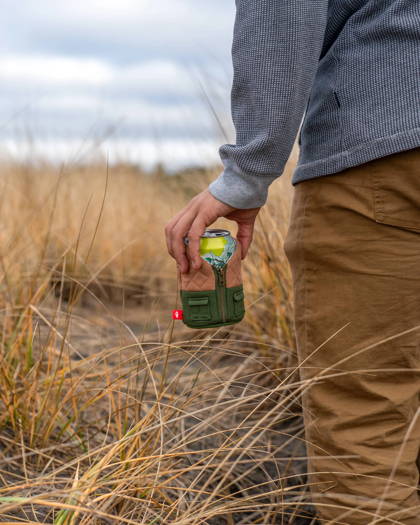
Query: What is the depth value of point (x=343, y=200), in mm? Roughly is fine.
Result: The depth is 869mm.
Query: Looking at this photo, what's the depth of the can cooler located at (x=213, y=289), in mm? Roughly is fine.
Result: About 921mm.
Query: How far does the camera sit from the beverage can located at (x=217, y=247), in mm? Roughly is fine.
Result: It's 915mm away.
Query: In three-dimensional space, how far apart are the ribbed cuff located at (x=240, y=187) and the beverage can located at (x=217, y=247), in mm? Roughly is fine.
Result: I'd say 86mm.
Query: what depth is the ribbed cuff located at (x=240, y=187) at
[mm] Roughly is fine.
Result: Roughly 877mm from the viewpoint.
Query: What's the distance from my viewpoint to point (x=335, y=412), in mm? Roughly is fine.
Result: I'd estimate 917mm.
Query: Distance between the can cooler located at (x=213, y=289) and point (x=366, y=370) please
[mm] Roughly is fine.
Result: Roughly 214mm.
